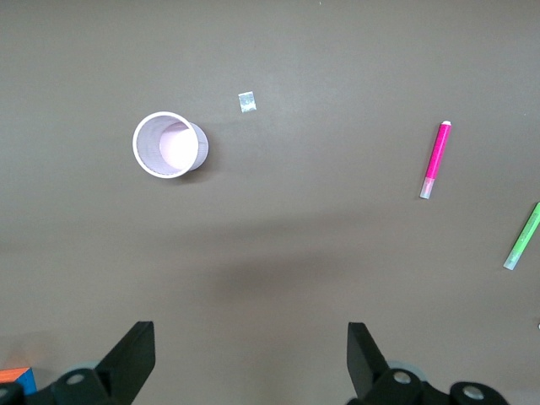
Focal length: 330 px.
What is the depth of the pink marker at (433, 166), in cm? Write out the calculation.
Physical span ≈ 13.2 cm
Opposite edges: (424, 198), (447, 121)
Apparent span = √((447 - 424)² + (198 - 121)²) = 80 px
Distance = focal length × physical span / apparent span = 330 × 13.2 / 80 = 54.5 cm
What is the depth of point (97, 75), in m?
0.52
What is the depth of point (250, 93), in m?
0.53
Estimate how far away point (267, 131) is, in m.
0.54
